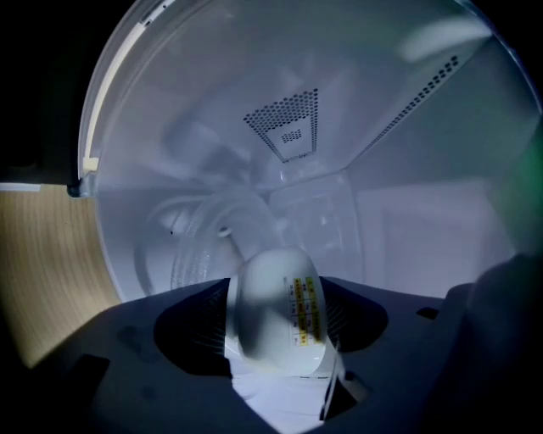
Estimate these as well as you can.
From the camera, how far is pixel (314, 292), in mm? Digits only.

75

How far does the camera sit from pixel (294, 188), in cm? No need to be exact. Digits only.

26

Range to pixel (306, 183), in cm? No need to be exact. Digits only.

25

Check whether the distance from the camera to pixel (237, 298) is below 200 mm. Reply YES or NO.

YES

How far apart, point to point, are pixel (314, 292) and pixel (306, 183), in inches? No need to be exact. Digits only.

8

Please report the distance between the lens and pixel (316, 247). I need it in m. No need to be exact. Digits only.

0.26

